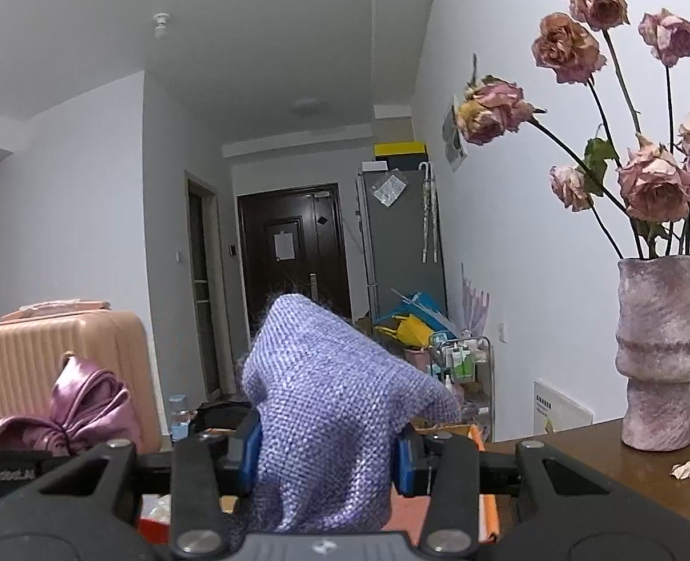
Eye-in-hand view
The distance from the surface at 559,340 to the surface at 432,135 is 2.03 metres.
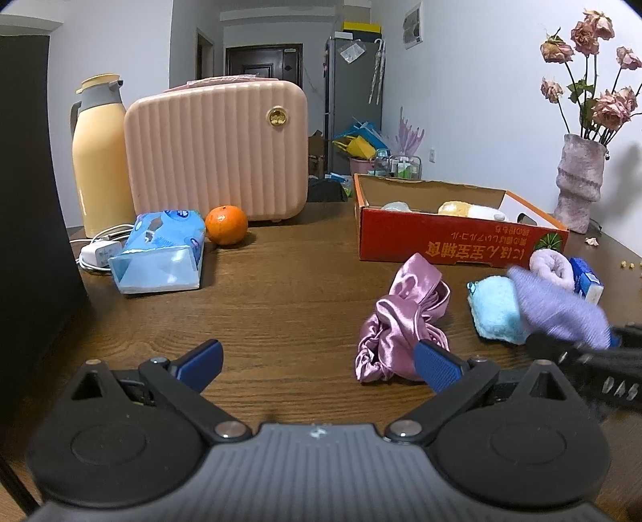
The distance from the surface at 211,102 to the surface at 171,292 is 0.28 metres.
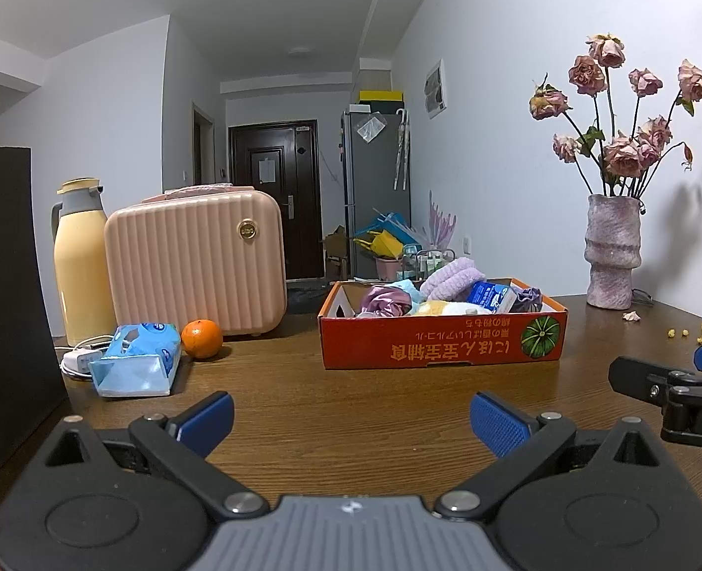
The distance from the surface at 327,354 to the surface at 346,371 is 0.03 metres.
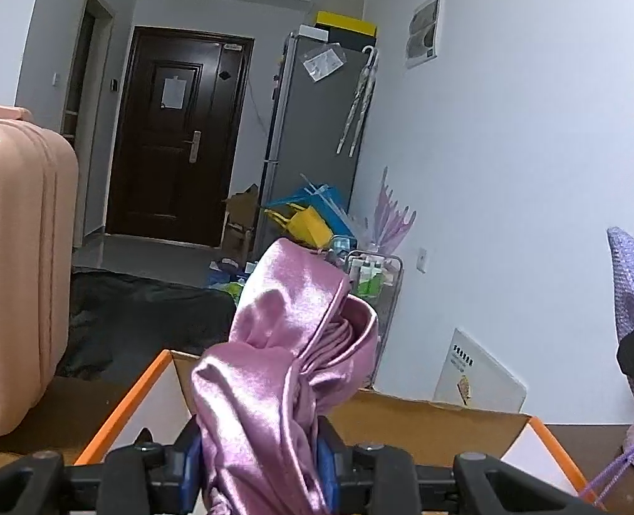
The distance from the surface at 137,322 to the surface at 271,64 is 3.85 metres.
